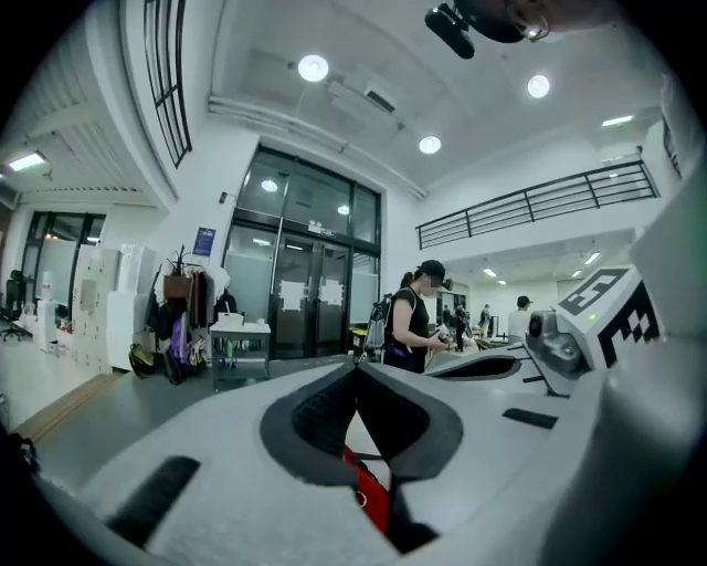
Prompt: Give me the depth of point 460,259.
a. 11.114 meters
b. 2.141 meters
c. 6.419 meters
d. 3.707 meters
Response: d. 3.707 meters

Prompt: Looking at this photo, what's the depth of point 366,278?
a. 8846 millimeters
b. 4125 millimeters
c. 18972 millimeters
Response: b. 4125 millimeters

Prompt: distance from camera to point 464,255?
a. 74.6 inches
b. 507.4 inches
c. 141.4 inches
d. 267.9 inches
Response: c. 141.4 inches

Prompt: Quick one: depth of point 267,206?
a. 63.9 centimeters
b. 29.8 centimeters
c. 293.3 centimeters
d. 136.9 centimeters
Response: c. 293.3 centimeters

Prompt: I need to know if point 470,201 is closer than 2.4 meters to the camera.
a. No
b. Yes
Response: a. No

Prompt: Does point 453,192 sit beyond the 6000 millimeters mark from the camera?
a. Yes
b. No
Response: b. No

